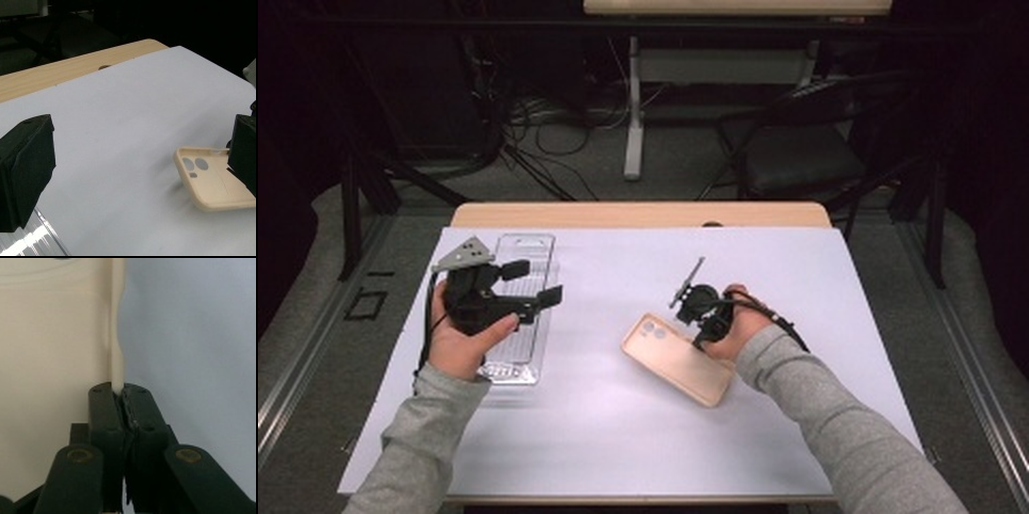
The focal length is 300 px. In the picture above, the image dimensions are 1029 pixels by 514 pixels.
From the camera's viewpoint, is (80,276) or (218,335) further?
(218,335)

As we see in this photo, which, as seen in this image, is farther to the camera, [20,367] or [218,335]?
[218,335]

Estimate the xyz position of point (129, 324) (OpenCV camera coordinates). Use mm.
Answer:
(1, -29, 144)

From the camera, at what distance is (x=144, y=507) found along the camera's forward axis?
0.078m

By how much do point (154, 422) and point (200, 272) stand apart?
0.101 metres

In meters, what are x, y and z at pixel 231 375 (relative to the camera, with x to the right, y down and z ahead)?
(0.050, -0.005, 0.153)

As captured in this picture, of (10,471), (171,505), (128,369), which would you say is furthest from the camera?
(128,369)

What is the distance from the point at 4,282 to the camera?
8.1 cm

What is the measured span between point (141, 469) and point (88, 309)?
0.046m

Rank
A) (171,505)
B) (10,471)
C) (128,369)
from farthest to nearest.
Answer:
(128,369), (10,471), (171,505)

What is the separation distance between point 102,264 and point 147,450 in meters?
0.053

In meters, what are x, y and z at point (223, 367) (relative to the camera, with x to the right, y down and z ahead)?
(0.046, -0.009, 0.152)

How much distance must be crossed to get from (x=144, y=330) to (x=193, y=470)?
0.298 feet

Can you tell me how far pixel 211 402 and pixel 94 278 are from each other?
0.092m

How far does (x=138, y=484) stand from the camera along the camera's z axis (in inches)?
2.98

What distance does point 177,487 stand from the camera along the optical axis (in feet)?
0.209

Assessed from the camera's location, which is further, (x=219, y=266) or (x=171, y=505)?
(x=219, y=266)

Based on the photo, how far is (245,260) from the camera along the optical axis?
153mm

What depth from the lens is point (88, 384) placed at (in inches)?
3.58

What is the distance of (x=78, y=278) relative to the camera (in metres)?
0.084

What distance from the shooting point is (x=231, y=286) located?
152 mm

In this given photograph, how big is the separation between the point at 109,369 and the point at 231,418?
0.285ft

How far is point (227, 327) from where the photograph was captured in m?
0.152
